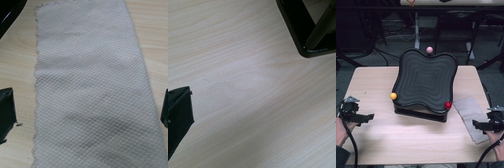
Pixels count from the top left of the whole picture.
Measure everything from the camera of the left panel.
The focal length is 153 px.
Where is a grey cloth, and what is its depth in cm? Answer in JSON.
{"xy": [94, 84], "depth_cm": 17.0}
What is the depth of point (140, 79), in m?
0.167
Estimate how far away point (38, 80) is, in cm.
17.8
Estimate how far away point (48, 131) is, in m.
0.155
